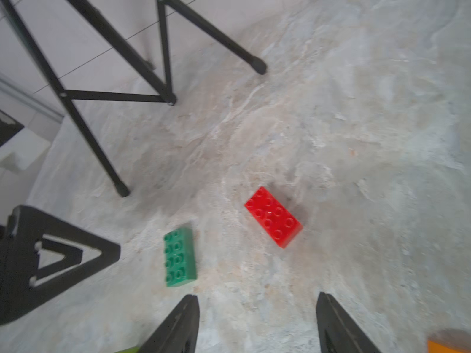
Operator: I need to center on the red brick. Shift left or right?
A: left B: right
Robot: B: right
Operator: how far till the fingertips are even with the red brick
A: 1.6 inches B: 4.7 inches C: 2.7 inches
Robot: B: 4.7 inches
